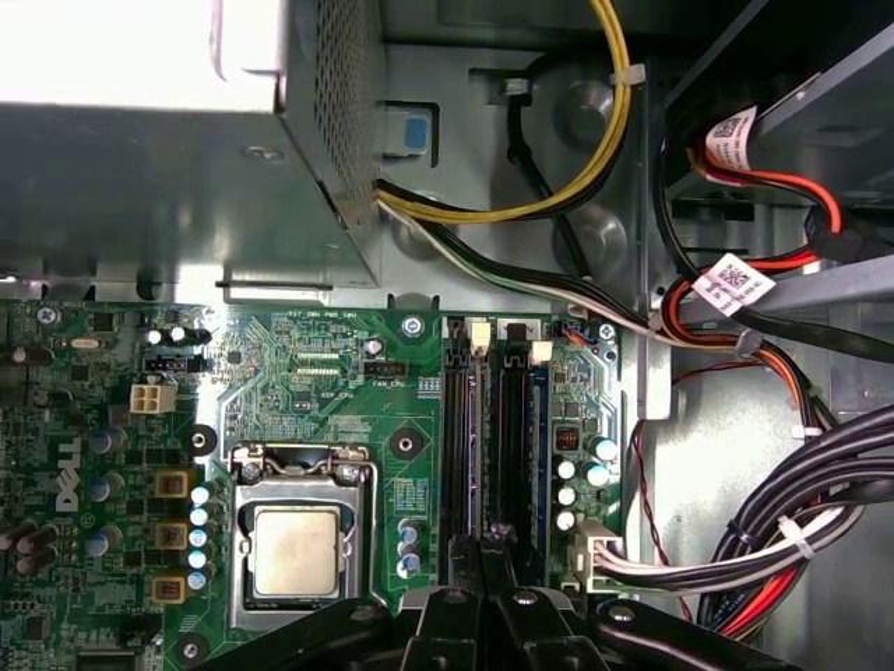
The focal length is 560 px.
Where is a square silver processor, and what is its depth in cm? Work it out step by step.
Pixel: (296, 558)
Edges: (295, 506), (295, 597)
Span in pixels = 597 − 506 = 91 px
True span ≈ 3.2 cm
Distance = focal length × true span ÷ span in pixels = 560 × 3.2 ÷ 91 = 19.7 cm
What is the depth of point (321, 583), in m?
0.195
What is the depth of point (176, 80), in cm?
6.4
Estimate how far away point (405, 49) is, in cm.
22.1
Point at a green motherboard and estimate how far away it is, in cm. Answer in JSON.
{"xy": [182, 441], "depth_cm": 20.0}
